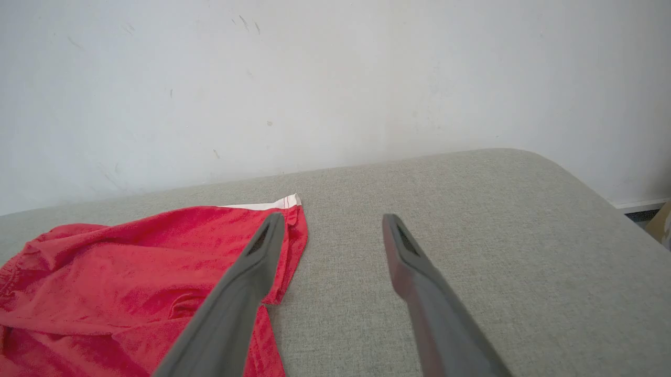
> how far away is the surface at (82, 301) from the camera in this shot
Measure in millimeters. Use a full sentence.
The camera sees the surface at (82, 301) at a depth of 223 millimetres.
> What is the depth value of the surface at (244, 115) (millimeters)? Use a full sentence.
The surface at (244, 115) lies at roughly 461 millimetres from the camera.
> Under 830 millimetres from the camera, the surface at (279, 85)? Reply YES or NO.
YES
